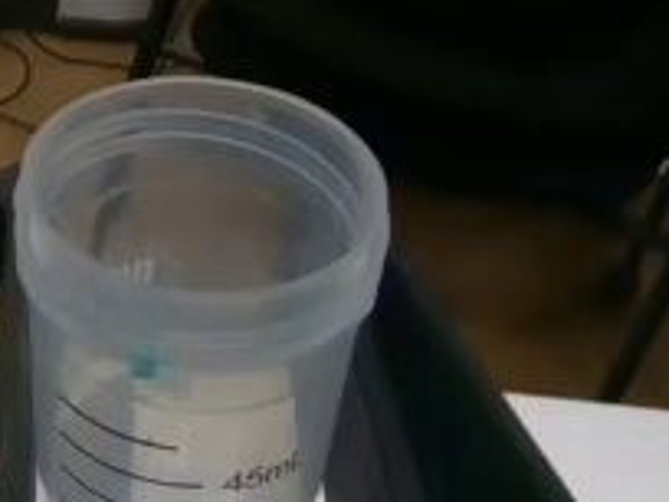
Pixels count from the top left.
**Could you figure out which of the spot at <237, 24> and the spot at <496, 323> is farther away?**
the spot at <496, 323>

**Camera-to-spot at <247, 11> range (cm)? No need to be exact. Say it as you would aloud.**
ninety-five centimetres

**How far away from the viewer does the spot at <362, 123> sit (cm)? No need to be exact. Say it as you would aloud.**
ninety-six centimetres

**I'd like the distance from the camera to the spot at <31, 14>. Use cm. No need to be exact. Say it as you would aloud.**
one hundred seventy-three centimetres

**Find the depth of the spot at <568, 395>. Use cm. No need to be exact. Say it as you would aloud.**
one hundred thirty-six centimetres

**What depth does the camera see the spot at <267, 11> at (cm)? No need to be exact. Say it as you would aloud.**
ninety-three centimetres

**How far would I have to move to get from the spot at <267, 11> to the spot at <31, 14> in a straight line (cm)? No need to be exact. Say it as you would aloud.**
ninety-four centimetres

